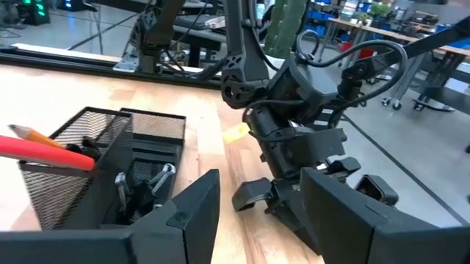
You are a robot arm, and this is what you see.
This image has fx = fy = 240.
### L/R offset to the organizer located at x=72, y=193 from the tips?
5.6 in left

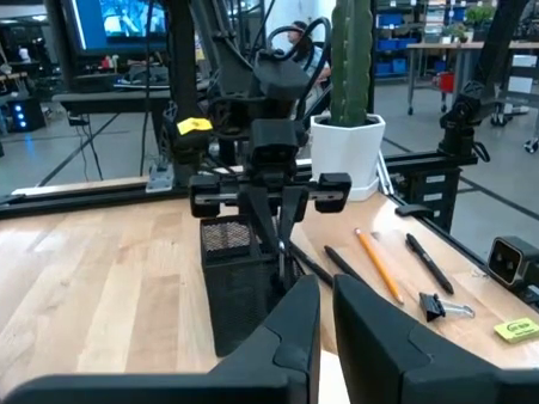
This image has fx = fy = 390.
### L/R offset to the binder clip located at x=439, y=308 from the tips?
5.8 in right

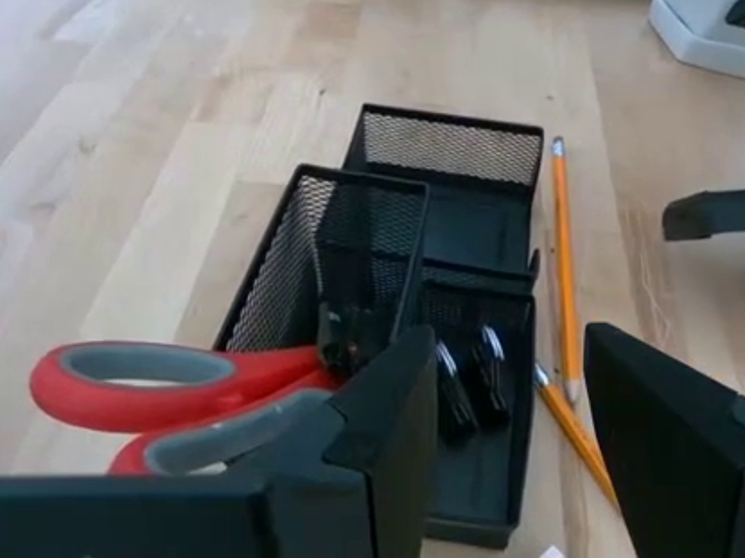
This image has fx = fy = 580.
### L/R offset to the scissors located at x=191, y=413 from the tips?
2.9 in left

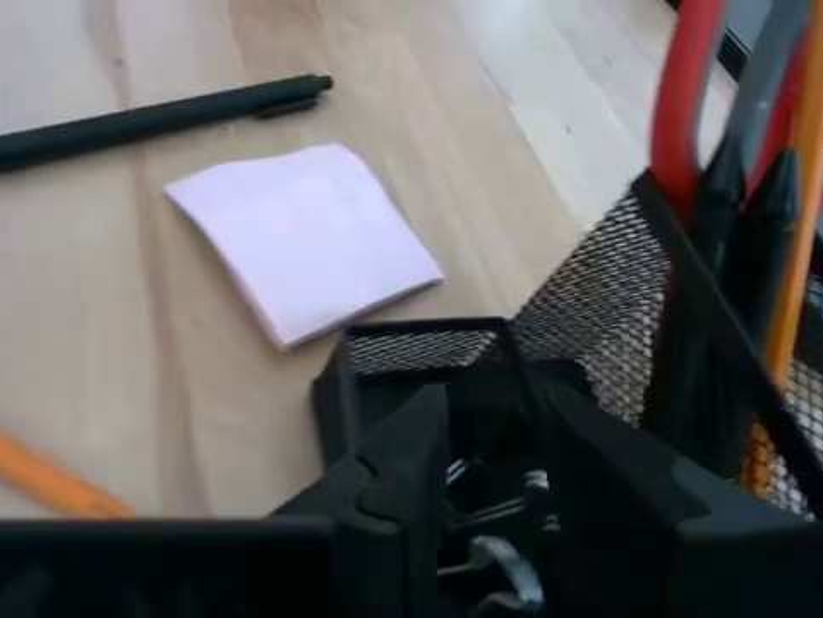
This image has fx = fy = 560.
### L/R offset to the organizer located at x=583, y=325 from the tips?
1.1 in right

